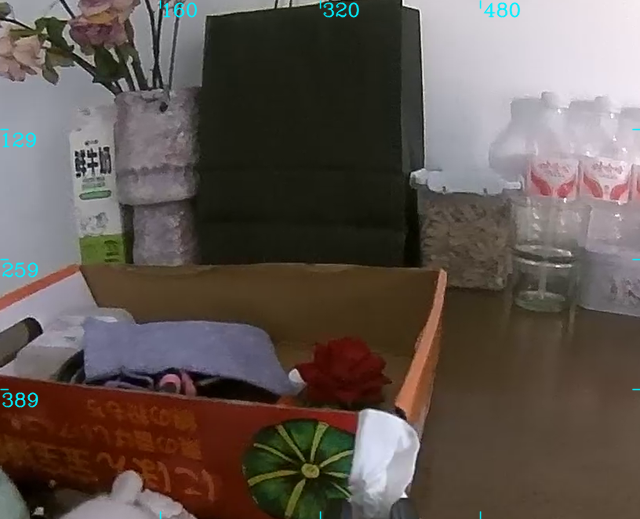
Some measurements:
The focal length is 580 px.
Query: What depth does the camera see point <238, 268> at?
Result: Roughly 47.3 centimetres
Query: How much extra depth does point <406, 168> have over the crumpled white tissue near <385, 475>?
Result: Roughly 49.0 centimetres
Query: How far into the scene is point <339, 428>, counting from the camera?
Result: Roughly 22.4 centimetres
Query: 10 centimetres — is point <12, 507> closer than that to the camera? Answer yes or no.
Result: No
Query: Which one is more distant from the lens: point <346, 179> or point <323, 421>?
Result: Point <346, 179>
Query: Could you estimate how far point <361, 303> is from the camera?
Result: Roughly 45.0 centimetres
